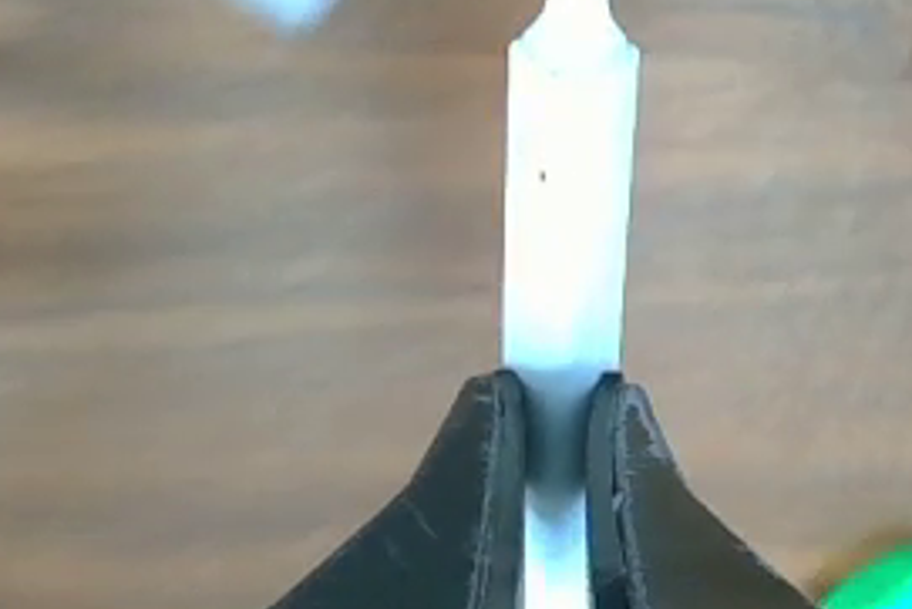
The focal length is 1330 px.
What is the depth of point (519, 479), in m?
0.112
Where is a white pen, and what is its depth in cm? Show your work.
Pixel: (570, 68)
Edge pixels: (506, 289), (620, 292)
Size in the image = sqrt((620 - 506)^2 + (292 - 289)^2) = 114 px
True size: about 1.2 cm
Depth = focal length * true size / size in the image = 1330 * 1.2 / 114 = 14.0 cm
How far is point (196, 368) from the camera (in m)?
0.247
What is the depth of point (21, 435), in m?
0.250
